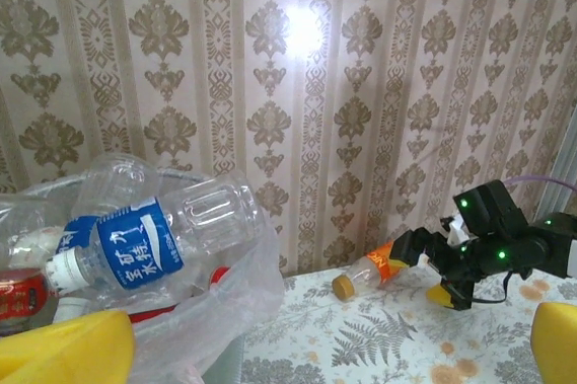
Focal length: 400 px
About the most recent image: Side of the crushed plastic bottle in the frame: left.
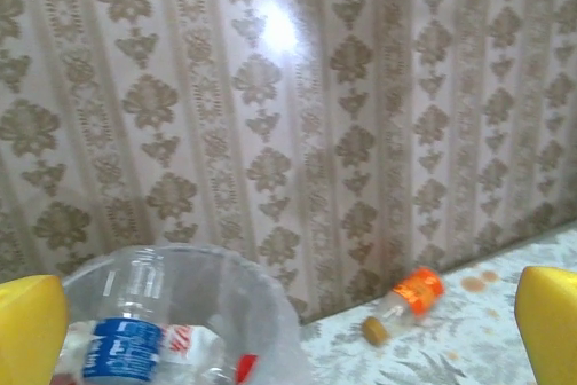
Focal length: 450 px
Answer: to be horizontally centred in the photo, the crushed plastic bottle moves left.
